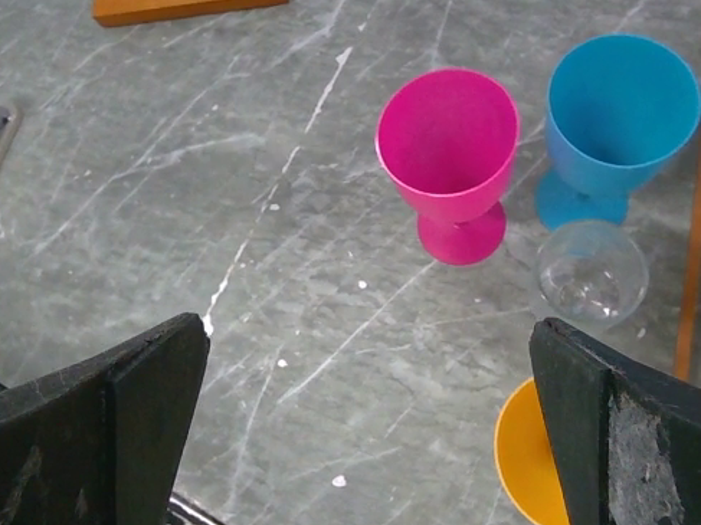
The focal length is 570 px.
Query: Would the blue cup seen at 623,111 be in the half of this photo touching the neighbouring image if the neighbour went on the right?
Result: yes
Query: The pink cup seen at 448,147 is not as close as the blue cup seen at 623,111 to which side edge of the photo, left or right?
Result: right
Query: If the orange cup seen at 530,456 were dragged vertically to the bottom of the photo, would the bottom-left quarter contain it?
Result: no
